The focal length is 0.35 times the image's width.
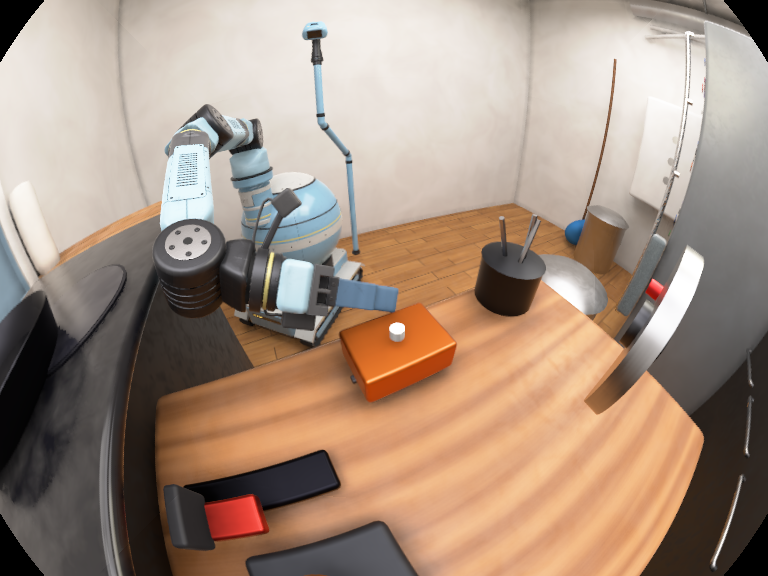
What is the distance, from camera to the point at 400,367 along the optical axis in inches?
10.05

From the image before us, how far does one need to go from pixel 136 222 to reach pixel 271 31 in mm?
1562

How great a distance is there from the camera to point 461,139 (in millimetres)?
2139

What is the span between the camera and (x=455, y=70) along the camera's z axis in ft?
5.563

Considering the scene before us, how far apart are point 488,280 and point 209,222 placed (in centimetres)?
36.1

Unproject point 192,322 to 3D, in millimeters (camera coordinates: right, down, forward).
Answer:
(-481, 87, 551)

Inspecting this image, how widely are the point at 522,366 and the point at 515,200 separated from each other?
3190 millimetres

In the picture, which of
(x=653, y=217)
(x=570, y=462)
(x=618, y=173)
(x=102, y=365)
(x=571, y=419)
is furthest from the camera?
(x=618, y=173)

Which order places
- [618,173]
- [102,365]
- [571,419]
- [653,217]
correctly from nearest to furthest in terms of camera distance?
1. [102,365]
2. [571,419]
3. [653,217]
4. [618,173]

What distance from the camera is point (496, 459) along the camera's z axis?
214 mm

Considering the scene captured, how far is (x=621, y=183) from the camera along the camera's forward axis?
1611mm

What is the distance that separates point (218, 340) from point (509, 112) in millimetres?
3050

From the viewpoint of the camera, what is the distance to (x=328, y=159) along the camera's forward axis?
1.773 m

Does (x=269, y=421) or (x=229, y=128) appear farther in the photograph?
(x=229, y=128)

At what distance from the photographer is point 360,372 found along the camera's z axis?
25.2 centimetres

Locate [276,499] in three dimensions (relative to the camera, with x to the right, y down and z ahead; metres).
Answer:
(-0.096, 0.190, 0.175)

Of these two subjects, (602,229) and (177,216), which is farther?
(602,229)

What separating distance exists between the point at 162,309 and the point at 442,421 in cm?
53.3

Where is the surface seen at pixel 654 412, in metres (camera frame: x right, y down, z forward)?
(0.375, 0.173, 0.205)

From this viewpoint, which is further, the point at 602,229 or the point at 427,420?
the point at 602,229

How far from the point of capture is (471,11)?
4.428ft

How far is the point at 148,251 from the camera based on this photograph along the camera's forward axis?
265 millimetres

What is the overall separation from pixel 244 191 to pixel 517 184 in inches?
116.84
